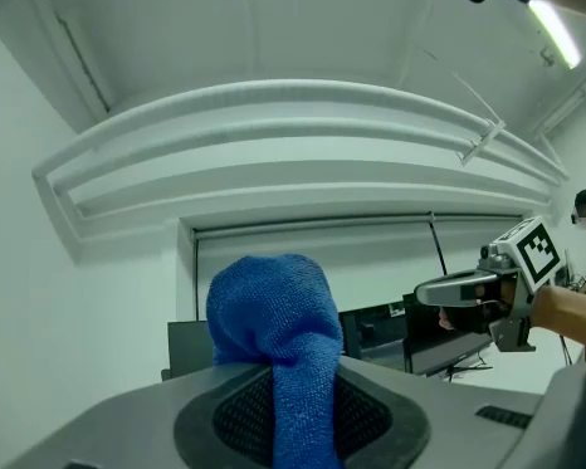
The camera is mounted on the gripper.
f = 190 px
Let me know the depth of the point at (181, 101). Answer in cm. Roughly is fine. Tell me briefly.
About 64 cm from the camera.

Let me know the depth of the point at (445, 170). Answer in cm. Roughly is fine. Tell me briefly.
About 117 cm from the camera.

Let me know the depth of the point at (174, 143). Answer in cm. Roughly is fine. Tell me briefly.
About 81 cm from the camera.

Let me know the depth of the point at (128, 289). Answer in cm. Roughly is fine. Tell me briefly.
About 86 cm from the camera.

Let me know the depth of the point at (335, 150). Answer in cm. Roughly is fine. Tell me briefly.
About 111 cm from the camera.

